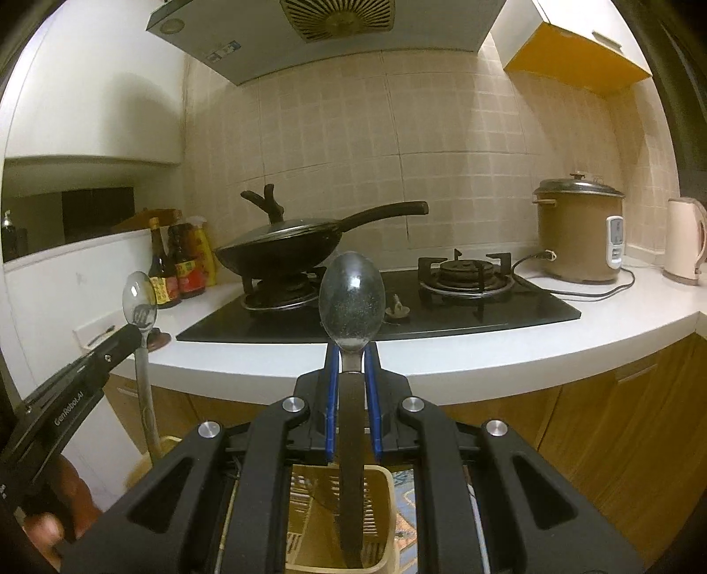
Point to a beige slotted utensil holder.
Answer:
(379, 520)

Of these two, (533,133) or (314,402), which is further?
(533,133)

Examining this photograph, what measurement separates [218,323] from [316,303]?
205 mm

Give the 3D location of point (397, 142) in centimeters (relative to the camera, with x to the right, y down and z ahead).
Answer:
(14.1, -44.6, 74.8)

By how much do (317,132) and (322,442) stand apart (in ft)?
2.93

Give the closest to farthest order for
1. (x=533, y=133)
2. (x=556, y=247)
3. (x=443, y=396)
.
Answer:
(x=443, y=396) < (x=556, y=247) < (x=533, y=133)

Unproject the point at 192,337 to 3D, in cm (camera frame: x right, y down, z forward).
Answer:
(-29.6, 9.3, 43.8)

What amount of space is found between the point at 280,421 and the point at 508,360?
29.3cm

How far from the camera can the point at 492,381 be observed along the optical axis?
27.4cm

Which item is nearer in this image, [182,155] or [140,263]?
[140,263]

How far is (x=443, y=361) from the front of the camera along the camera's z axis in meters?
0.30

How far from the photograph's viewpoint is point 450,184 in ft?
2.50

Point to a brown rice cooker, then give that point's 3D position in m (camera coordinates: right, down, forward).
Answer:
[577,233], at (0.511, -0.122, 0.450)

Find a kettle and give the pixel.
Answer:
[682,240]

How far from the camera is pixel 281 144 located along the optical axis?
2.605ft

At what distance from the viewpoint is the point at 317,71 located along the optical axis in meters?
0.70

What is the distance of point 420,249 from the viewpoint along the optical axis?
0.83m

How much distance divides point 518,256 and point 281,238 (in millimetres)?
745

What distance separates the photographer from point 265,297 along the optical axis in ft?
1.91

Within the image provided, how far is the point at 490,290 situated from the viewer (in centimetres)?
47.9
